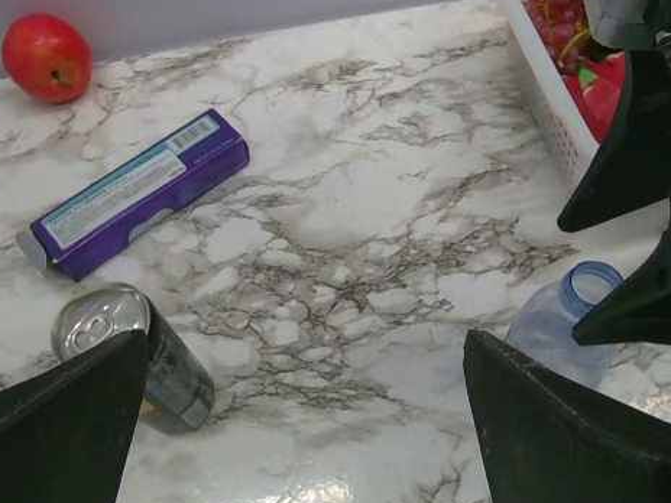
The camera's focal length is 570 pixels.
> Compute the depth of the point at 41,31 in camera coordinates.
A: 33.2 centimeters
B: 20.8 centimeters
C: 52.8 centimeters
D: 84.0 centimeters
C
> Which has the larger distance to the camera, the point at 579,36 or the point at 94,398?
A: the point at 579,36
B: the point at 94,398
A
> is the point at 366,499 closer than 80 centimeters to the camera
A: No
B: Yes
B
